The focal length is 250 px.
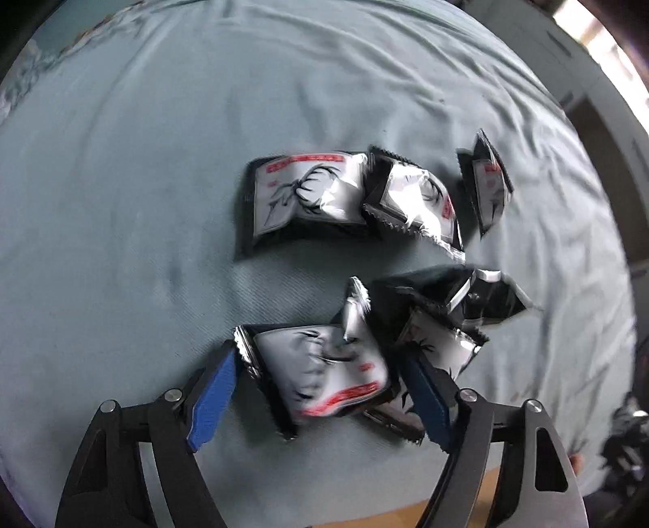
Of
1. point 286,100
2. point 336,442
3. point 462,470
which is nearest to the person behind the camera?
point 462,470

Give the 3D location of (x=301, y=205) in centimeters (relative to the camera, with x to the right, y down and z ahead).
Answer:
(-0.9, -3.1, 10.6)

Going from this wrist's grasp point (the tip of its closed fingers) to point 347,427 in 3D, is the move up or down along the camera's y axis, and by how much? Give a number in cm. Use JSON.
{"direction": "down", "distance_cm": 4.5}

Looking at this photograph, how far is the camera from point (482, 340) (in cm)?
11.5

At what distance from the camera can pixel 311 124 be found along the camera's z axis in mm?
145

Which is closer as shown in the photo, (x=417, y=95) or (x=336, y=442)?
(x=336, y=442)

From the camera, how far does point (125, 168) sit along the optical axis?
4.82 inches

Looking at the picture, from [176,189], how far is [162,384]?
0.366ft

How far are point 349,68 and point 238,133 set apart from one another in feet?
0.404

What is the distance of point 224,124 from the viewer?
0.450 ft

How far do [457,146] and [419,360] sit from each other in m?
0.169

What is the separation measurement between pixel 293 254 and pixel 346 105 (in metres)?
0.122

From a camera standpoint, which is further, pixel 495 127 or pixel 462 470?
pixel 495 127

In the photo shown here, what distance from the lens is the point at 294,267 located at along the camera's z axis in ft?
0.415

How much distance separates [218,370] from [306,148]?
0.132 metres

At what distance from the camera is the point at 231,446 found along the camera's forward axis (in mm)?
105

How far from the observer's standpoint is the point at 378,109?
15.6 centimetres

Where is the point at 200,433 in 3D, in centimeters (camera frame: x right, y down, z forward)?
(-3.8, 4.9, 6.0)

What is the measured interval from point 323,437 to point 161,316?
107mm

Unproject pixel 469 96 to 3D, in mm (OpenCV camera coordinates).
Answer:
(157, -192, 180)

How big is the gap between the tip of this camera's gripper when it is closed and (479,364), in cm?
10.4

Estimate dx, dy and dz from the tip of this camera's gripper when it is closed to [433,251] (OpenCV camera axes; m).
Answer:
(0.067, -0.050, 0.009)

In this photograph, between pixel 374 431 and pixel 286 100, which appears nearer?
pixel 374 431

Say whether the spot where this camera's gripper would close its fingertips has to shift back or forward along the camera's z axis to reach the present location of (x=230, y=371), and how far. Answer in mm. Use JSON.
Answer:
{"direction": "back", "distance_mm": 35}

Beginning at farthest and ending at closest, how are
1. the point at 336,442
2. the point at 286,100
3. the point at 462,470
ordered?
the point at 286,100 → the point at 336,442 → the point at 462,470

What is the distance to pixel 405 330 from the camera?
10.9 centimetres

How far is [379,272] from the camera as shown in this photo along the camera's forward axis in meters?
0.132
